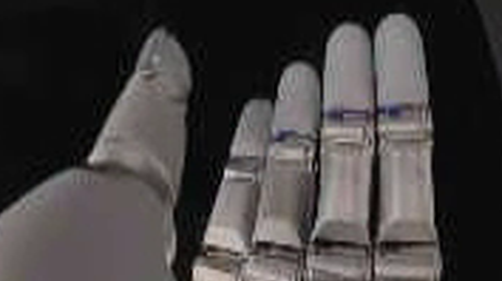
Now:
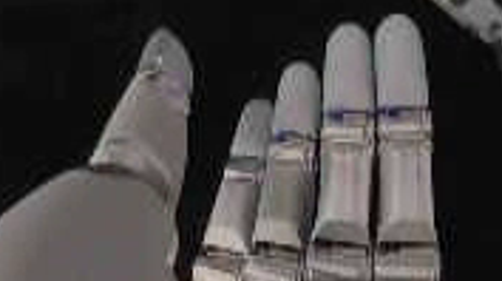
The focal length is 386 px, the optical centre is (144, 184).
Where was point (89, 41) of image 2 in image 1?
[95, 44]
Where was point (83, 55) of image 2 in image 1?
[90, 58]
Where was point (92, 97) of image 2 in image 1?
[99, 99]
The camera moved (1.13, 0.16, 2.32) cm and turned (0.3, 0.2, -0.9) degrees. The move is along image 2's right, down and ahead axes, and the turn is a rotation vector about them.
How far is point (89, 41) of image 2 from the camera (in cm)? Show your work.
Same point in image 1: (95, 44)
Lens distortion: too large to triangulate
Depth ≈ 80.7 cm
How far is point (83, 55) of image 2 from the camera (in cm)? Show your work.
Same point in image 1: (90, 58)
Lens distortion: too large to triangulate
Depth ≈ 79.8 cm
